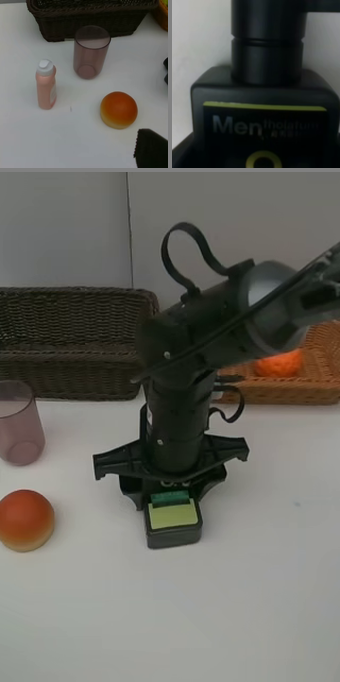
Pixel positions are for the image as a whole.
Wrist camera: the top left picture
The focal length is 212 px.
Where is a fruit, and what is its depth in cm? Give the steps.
Location: (119, 110)
Endpoints: (101, 103), (136, 117)
Size in the image = √((136 − 101)² + (117 − 103)²) = 38 px
Real size ≈ 6.5 cm
Distance = focal length × real size / size in the image = 212 × 6.5 / 38 = 36.3 cm
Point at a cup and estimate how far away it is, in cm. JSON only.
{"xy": [91, 52], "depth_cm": 38.5}
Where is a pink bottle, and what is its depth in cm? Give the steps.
Location: (46, 85)
Endpoints: (36, 84), (56, 84)
Size in the image = 56 − 36 = 20 px
Real size ≈ 3.5 cm
Distance = focal length × real size / size in the image = 212 × 3.5 / 20 = 37.1 cm
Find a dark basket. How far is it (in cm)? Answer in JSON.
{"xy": [86, 17], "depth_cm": 47.2}
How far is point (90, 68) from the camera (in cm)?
42.8
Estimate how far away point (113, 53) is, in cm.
51.5
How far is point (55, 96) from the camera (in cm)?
41.4
